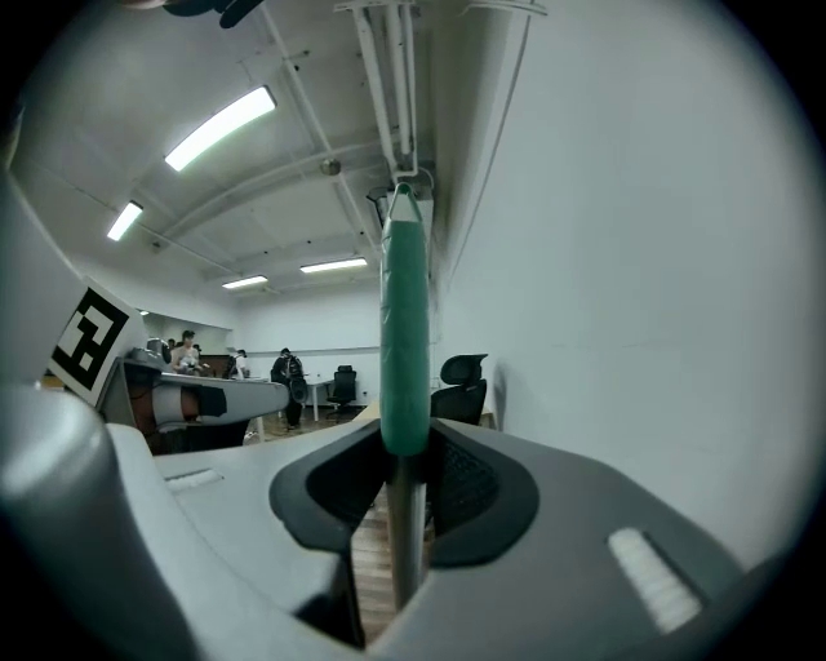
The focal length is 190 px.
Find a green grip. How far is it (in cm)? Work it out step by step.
Position in the image: (404, 323)
Edge pixels: (381, 320), (427, 320)
Size in the image = 427 - 381 = 46 px
True size ≈ 2.2 cm
Distance = focal length * true size / size in the image = 190 * 2.2 / 46 = 9.1 cm
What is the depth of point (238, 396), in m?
0.10
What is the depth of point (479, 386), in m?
1.07
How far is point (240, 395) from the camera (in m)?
0.11
